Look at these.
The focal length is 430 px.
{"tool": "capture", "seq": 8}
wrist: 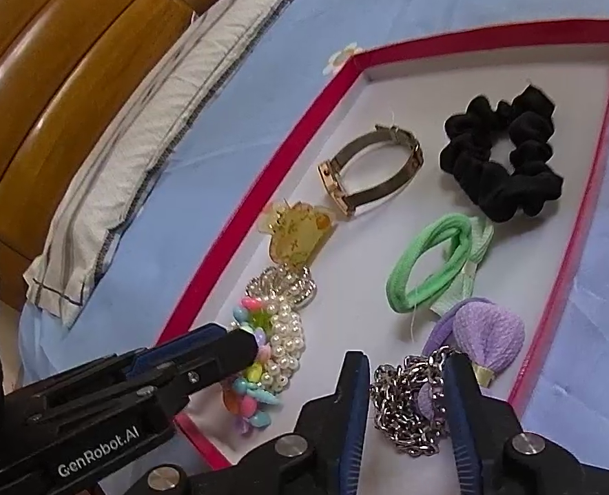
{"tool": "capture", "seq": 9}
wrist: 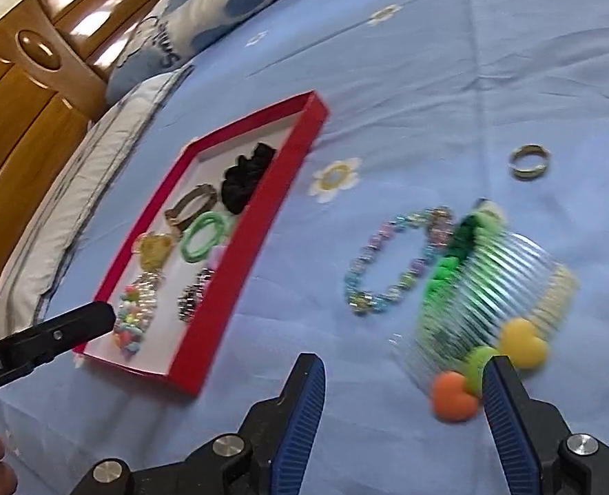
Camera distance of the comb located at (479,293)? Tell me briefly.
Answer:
It's about 17.1 centimeters away.
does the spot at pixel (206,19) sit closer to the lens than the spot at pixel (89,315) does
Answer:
No.
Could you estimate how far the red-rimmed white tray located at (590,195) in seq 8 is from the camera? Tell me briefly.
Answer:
Close to 12.7 centimeters.
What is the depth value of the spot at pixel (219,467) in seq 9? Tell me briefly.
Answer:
That's 7.4 centimeters.
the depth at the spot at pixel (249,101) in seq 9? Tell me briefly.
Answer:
Close to 54.8 centimeters.
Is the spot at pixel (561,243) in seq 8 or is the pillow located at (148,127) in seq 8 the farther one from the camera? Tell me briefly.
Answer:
The pillow located at (148,127) in seq 8 is deeper.
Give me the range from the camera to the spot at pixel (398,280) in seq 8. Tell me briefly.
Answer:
I'd say 15.4 centimeters.
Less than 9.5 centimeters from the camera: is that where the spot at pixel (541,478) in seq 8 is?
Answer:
Yes.
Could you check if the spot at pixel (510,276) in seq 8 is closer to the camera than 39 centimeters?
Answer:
Yes.
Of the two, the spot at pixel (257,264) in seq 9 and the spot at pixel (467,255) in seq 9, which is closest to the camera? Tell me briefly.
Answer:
The spot at pixel (467,255) in seq 9, by the look of it.
